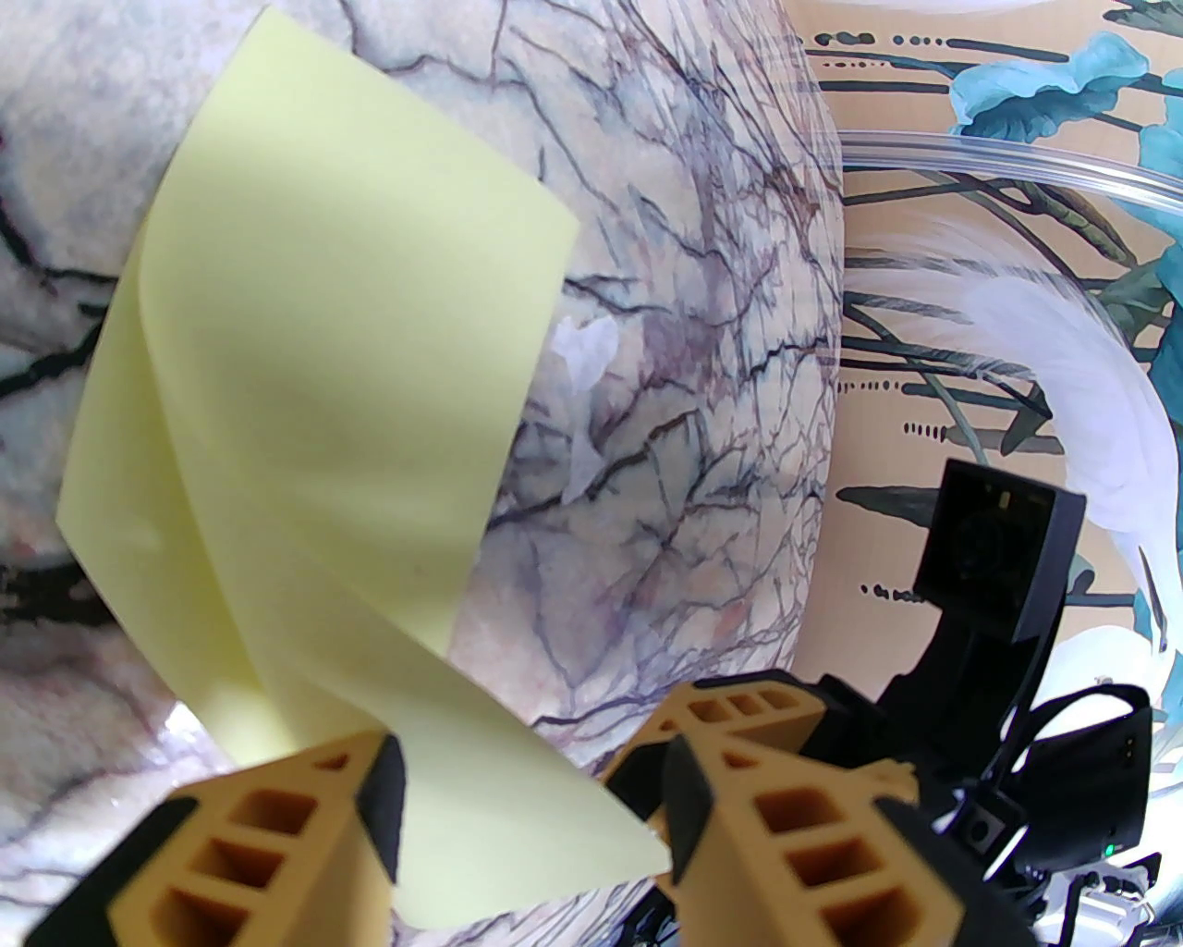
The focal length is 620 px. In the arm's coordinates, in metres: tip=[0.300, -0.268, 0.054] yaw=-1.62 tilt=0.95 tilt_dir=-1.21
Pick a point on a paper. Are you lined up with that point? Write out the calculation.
Paper: at (330, 313)
Spot straight below the gripper: (472, 727)
Error right in the picture: about 0.004 m
Error up in the picture: about 0.069 m
Picture right, in the arm's axes = (cos(yaw), sin(yaw)) = (cos(-1.62), sin(-1.62)) = (-0.049, -0.999)
Picture up, in the arm's axes = (-sin(yaw), cos(yaw)) = (0.999, -0.049)
Move = error right * picture right + error up * picture up = 0.004 * (-0.049, -0.999) + 0.069 * (0.999, -0.049) = (0.069, -0.007) m
Goal = tip + move = (0.300, -0.268) + (0.069, -0.007) = (0.369, -0.275) m
Length of the move = sqrt(0.069^2 + (-0.007)^2) = 0.069 m
Lined up (within 0.02 m)? 0.069 >= 0.02, so no
